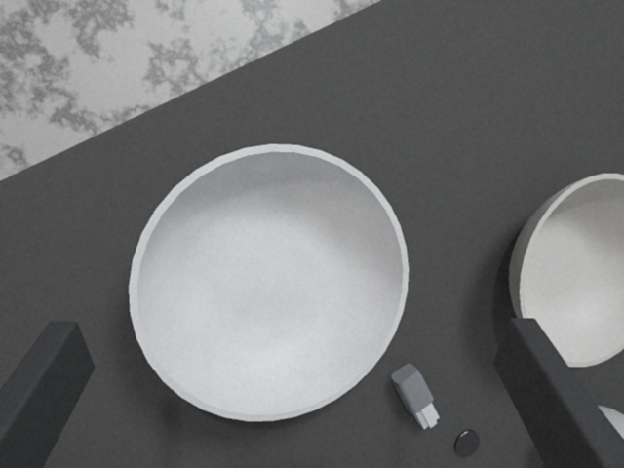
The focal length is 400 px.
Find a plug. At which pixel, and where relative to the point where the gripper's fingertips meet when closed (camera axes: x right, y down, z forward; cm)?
[415,395], offset (6.4, 6.7, 13.4)

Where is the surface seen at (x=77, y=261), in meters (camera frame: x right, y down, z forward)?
(-0.106, 0.013, 0.183)

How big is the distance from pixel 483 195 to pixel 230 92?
158 mm

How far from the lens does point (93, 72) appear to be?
2.635 ft

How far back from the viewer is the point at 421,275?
240 millimetres

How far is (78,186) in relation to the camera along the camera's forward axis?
179mm

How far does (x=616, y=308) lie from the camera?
26.6cm

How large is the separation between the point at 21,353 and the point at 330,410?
0.519 feet

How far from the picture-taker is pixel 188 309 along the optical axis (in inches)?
7.56

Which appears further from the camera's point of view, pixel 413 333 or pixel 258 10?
pixel 258 10

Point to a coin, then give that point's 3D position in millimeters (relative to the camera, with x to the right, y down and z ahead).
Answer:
(466, 444), at (102, 139, 267)

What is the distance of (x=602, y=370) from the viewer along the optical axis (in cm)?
30.0

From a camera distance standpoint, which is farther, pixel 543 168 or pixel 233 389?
pixel 543 168

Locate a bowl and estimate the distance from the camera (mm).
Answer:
(268, 283), 208 mm

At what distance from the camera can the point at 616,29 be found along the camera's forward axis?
10.12 inches

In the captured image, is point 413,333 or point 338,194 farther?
point 413,333

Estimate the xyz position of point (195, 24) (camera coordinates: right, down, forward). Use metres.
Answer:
(-0.244, -0.438, 0.846)

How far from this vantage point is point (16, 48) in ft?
2.492

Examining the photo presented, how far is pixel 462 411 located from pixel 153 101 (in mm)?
821

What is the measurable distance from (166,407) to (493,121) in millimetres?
241
